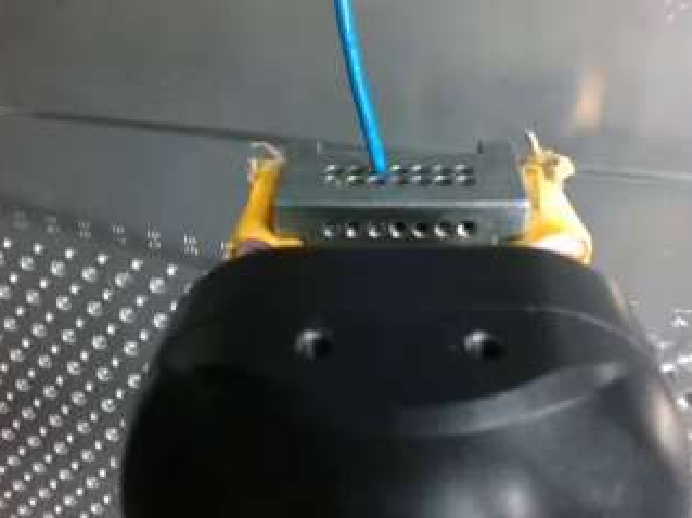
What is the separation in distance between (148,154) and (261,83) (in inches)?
2.74

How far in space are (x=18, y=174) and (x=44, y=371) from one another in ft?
0.39

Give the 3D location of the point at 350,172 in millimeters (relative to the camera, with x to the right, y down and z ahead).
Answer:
(1, -18, 132)

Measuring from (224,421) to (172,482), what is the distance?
0.01m

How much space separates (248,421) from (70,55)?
11.12 inches

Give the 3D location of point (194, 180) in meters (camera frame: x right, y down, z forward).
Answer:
(-0.070, -0.036, 0.306)

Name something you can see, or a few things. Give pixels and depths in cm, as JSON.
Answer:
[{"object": "grey block connector", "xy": [395, 193], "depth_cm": 12.3}]

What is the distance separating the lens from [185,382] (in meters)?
0.08

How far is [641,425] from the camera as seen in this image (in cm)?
7.4

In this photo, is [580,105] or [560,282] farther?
[580,105]

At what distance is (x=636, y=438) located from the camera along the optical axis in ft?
0.24

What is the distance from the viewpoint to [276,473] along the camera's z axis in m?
0.07

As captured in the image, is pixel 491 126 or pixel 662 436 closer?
pixel 662 436

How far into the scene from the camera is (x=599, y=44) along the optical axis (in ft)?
0.75

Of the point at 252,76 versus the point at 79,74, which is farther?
the point at 79,74

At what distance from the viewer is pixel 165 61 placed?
0.29 metres

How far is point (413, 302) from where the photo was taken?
3.29 inches

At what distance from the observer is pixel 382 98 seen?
0.26m
